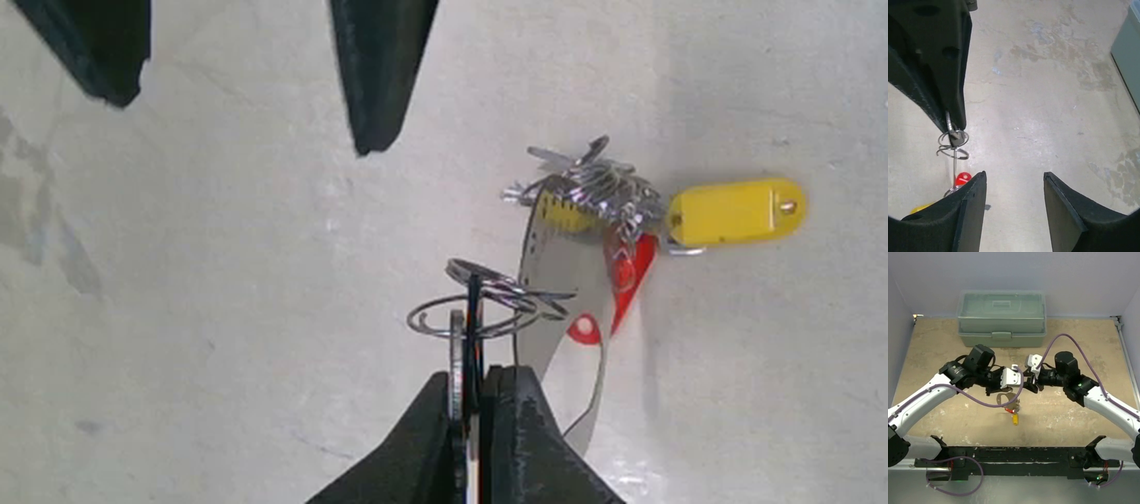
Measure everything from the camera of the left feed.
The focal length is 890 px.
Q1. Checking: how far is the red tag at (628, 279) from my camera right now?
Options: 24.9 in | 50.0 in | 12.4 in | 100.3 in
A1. 12.4 in

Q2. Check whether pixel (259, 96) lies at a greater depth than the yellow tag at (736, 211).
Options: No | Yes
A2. Yes

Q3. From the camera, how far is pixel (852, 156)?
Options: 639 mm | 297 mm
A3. 297 mm

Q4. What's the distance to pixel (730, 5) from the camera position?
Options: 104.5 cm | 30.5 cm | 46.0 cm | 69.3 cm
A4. 30.5 cm

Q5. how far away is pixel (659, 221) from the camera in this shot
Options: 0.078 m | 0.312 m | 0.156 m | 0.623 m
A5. 0.312 m

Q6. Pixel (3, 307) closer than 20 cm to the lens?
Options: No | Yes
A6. No

